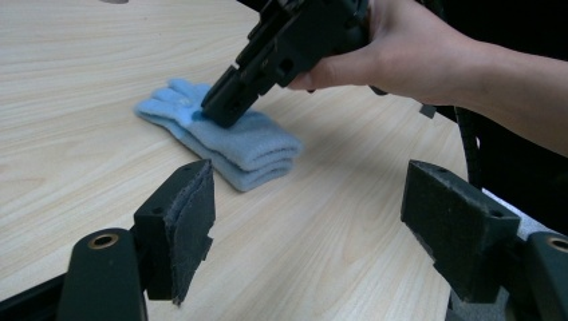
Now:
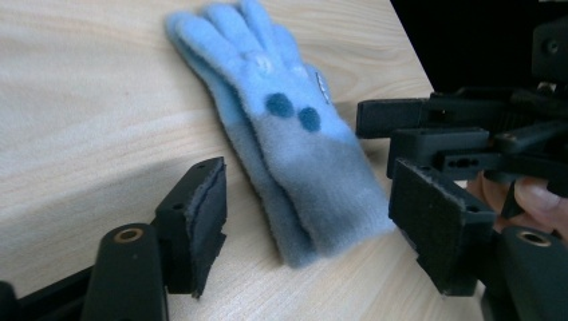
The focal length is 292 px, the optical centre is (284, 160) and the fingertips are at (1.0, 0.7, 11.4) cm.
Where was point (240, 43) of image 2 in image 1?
[172, 99]
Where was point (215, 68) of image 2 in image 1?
[162, 116]
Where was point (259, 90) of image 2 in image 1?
[187, 112]
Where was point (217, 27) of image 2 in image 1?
[158, 98]
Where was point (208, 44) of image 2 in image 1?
[153, 107]
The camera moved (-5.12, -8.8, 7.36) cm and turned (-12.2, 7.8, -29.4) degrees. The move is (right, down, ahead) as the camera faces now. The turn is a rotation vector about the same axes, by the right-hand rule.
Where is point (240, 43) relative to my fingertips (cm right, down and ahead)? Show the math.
Match in image 1: (172, 99)
Lens distortion: small
Corrected for the turn = (172, 99) rotated by (12.2, -7.8, 29.4) degrees = (182, -41)
Shift in y = -41 - 43 = -84 px
Pixels from centre = -41 - 160 = -201 px
Depth = (focal length · move down - pixels from centre · move ahead) / shift = (292 · (-8.8) - (-201) · 7.36) / (-84) = (-2569.6 - (-1479.36)) / (-84) = -1090.24 / (-84) = 13.0 cm
Right of the camera = (x - centre x) · depth / focal length = (240 - 284) · 13.0 / 292 = -2.0 cm
Down from the camera = (y - centre y) · depth / focal length = (43 - 160) · 13.0 / 292 = -5.2 cm
From the fingertips = (right, down, depth) - fingertips = (-2.0, -5.2, 13.0) - (1.0, 0.7, 11.4) = (-3.0, -5.9, 1.6) cm
Would the fingertips close on that exact spot? no
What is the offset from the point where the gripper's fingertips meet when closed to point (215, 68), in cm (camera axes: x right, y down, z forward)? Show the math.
Match in image 1: (162, 116)
Lens distortion: small
Corrected for the turn = (162, 116) rotated by (12.2, -7.8, 29.4) degrees = (163, -29)
Shift in y = -29 - 68 = -97 px
Pixels from centre = -29 - 160 = -189 px
Depth = (focal length · move down - pixels from centre · move ahead) / shift = (292 · (-8.8) - (-189) · 7.36) / (-97) = (-2569.6 - (-1391.04)) / (-97) = -1178.56 / (-97) = 12.2 cm
Right of the camera = (x - centre x) · depth / focal length = (215 - 284) · 12.2 / 292 = -2.9 cm
Down from the camera = (y - centre y) · depth / focal length = (68 - 160) · 12.2 / 292 = -3.8 cm
From the fingertips = (right, down, depth) - fingertips = (-2.9, -3.8, 12.2) - (1.0, 0.7, 11.4) = (-3.9, -4.5, 0.8) cm
Would the fingertips close on that exact spot? no
